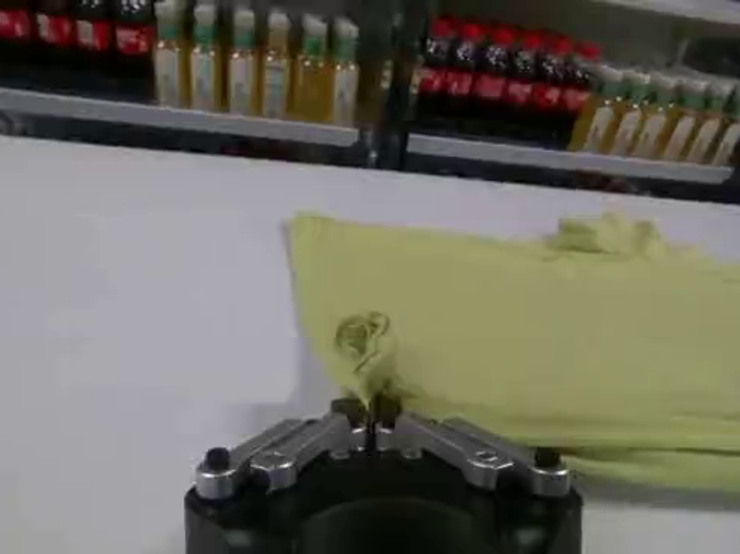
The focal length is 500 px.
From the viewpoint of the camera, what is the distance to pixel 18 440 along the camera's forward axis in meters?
0.202

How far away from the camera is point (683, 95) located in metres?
1.237

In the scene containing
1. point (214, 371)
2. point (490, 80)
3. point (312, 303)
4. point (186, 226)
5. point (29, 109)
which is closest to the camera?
point (214, 371)

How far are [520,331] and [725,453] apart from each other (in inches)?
4.85

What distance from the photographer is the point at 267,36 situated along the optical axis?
1006mm

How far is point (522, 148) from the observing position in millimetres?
1177

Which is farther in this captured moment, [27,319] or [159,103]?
[159,103]

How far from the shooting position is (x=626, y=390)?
30.8 cm

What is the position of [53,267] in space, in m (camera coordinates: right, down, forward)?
(-0.213, -0.007, 0.320)

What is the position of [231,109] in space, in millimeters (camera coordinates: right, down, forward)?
(-294, -355, 1035)

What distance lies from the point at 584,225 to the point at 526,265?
0.385 ft

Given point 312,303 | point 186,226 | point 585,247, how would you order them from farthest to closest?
point 585,247, point 186,226, point 312,303

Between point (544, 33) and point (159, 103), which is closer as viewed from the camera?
point (159, 103)

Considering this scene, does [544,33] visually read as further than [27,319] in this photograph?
Yes

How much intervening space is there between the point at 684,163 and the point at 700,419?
1.219m

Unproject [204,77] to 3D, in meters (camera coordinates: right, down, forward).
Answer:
(-0.338, -0.406, 0.992)

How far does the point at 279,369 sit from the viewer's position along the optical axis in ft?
0.905

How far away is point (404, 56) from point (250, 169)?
1.774ft

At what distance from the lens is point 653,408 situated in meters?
0.304

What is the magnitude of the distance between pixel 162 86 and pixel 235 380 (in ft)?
3.005

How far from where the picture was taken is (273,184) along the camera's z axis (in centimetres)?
52.8

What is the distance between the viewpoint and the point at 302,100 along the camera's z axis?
1.064 meters

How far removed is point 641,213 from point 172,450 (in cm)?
65.0
